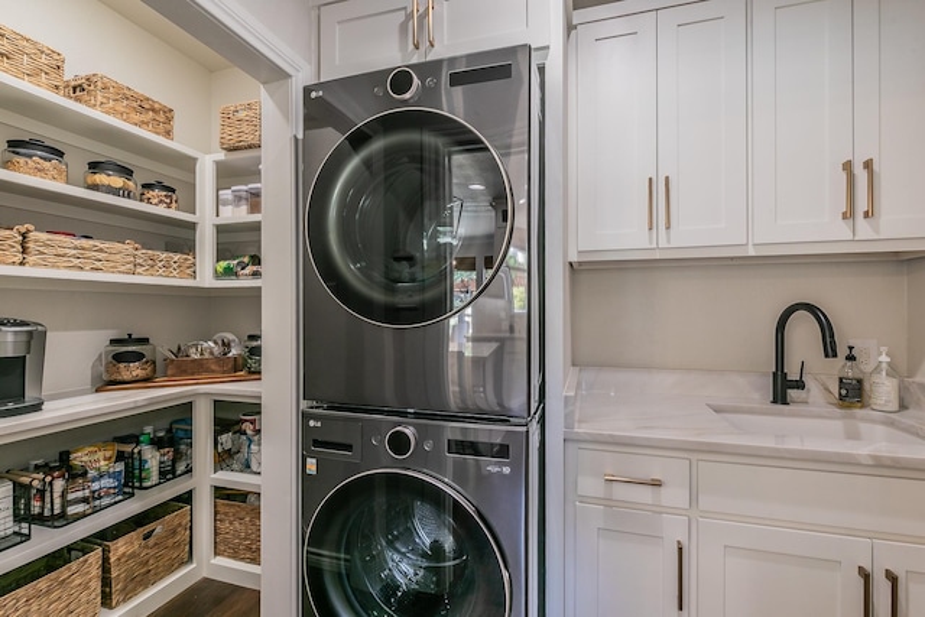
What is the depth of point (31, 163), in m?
1.65
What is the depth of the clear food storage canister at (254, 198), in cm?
225.6
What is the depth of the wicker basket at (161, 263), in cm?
208.4
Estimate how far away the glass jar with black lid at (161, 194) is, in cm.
211.3
